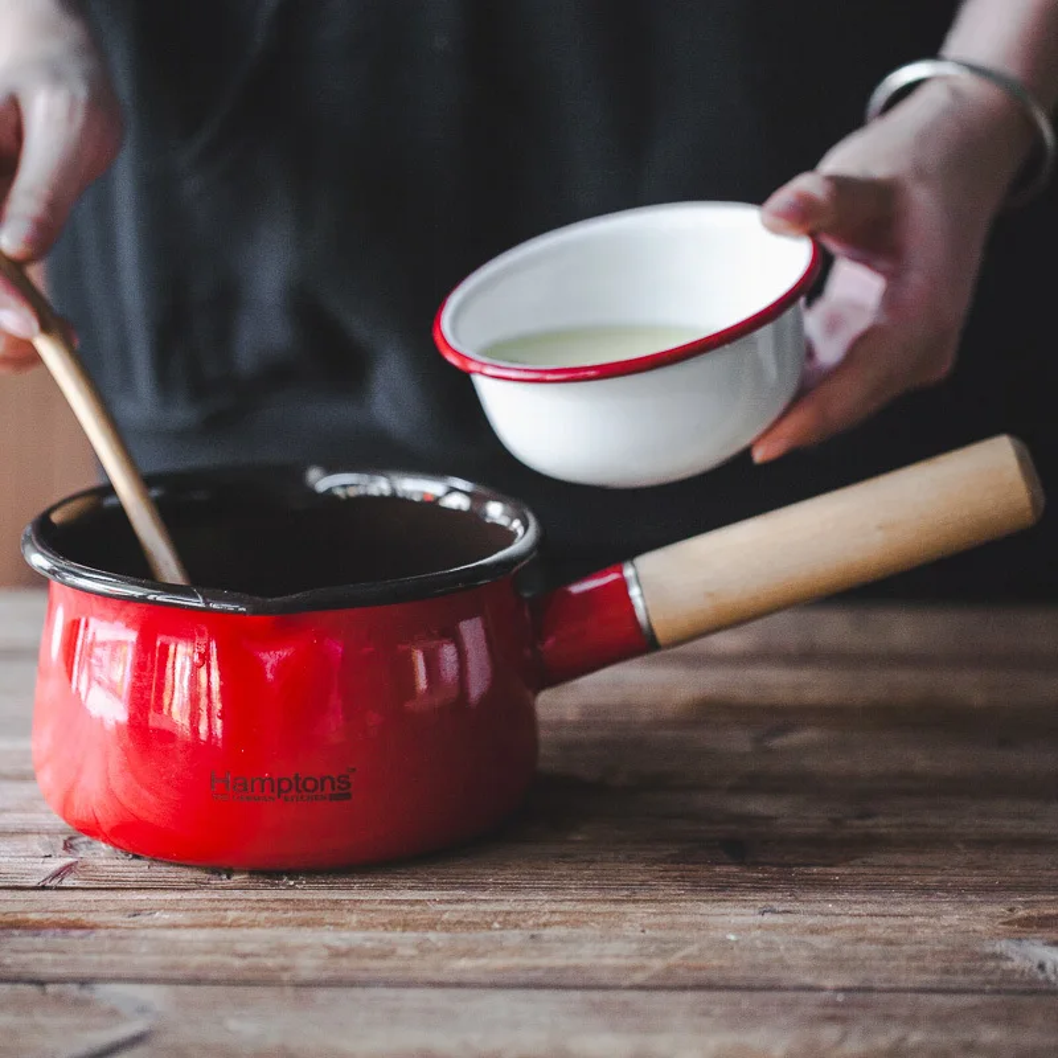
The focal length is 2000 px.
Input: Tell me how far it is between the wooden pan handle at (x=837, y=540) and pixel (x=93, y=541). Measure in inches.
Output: 8.6 in
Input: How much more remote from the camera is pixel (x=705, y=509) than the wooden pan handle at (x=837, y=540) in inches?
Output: 9.4 in
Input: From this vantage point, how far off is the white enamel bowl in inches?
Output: 21.7 in
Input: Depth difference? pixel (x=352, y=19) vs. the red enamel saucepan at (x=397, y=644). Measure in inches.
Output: 7.5 in
